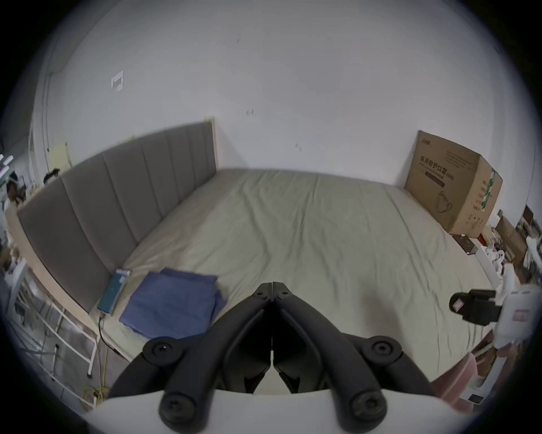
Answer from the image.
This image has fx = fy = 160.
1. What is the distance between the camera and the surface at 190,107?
Depth: 89.1 centimeters.
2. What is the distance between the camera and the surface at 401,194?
Depth: 87.7 centimeters.
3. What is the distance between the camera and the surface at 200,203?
Depth: 70.4 centimeters.
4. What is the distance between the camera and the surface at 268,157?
Depth: 107.0 centimeters.
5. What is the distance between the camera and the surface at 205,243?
Depth: 49.1 centimeters.
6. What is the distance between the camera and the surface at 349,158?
Depth: 99.3 centimeters.
